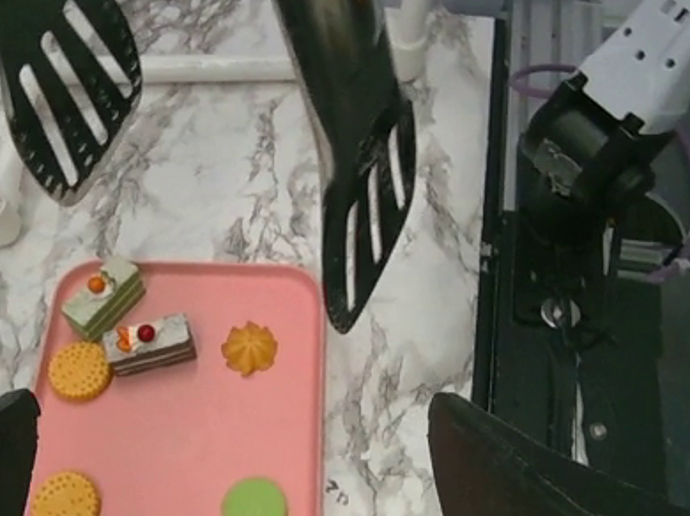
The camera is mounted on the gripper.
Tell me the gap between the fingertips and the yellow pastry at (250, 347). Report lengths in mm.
391
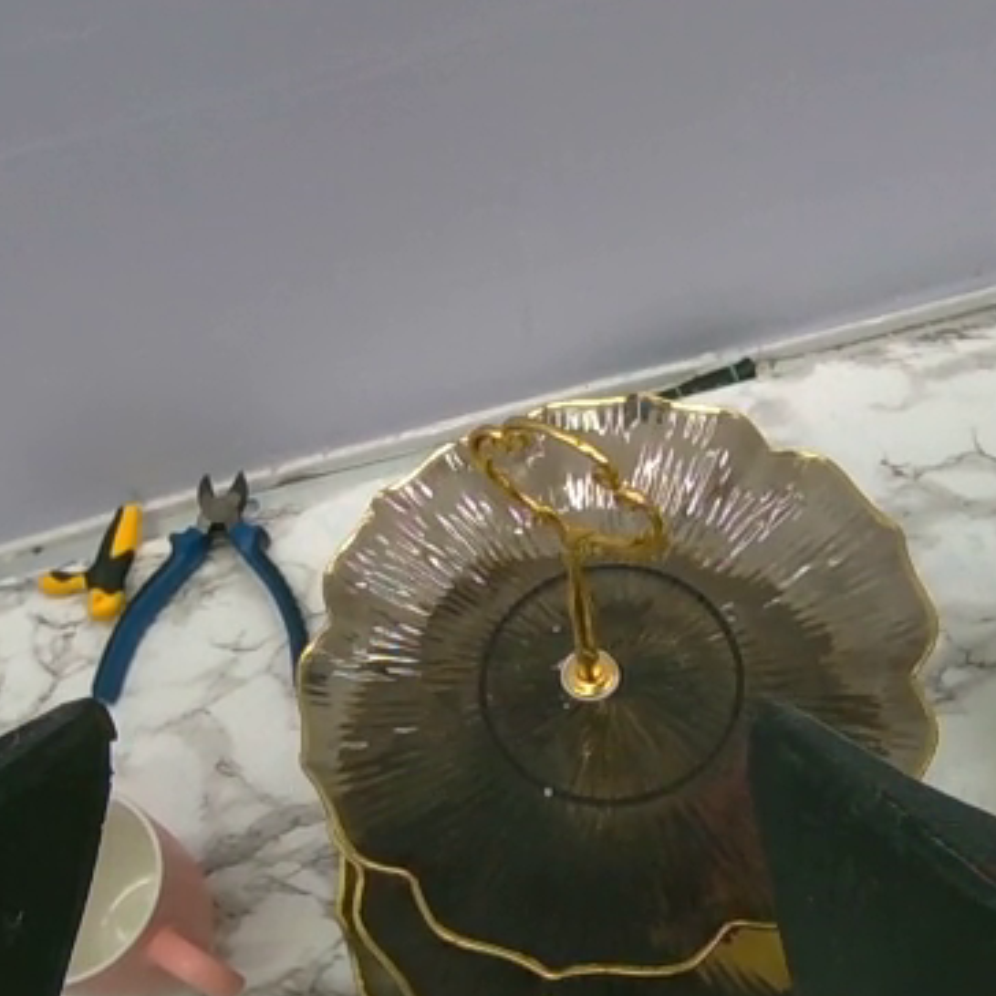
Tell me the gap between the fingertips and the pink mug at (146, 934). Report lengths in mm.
325
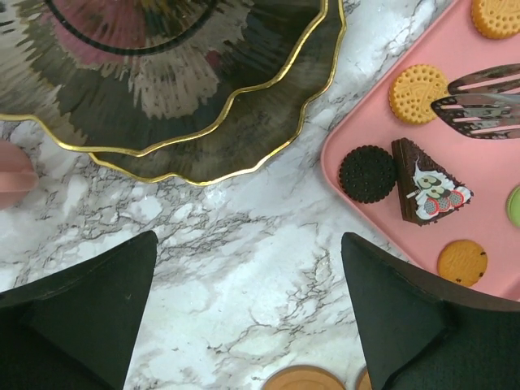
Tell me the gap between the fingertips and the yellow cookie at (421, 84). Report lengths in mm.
210
